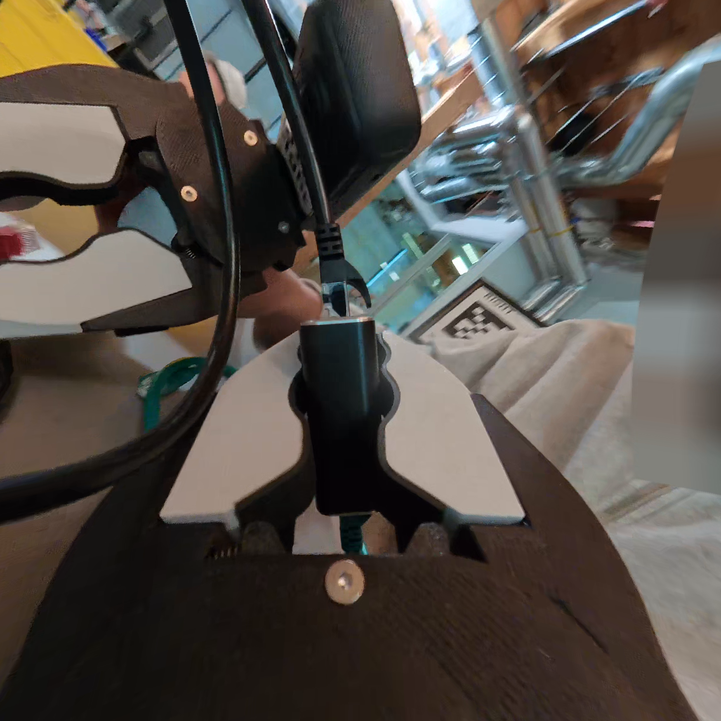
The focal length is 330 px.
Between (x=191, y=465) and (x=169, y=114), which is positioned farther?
(x=169, y=114)

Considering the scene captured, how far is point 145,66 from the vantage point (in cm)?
171.4

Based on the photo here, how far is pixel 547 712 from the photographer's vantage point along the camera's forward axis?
0.132ft

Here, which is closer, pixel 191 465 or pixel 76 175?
pixel 191 465

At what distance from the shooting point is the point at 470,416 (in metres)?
0.086

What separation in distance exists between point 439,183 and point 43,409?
4413 mm

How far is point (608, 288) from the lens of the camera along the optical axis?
2.962 meters

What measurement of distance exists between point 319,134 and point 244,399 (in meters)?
0.088

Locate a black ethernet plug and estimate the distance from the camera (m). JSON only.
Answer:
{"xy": [335, 268], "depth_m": 0.107}

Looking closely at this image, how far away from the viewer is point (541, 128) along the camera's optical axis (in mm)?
2932

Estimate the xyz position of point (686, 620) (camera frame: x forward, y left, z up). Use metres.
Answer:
(0.209, -0.195, -0.156)

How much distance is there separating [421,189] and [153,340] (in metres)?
4.393

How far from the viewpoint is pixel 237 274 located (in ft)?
0.381

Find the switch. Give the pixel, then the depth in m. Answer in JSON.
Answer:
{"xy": [340, 405], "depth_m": 0.093}

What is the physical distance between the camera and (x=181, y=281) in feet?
0.427

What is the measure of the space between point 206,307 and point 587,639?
0.144 meters

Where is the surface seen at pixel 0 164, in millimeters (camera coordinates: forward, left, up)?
(99, 112, 61)

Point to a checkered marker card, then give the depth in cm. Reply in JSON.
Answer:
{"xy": [477, 319], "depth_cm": 96.6}

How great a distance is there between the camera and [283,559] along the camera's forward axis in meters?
0.053

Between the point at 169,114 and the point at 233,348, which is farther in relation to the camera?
the point at 233,348

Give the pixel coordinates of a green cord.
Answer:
(350, 533)
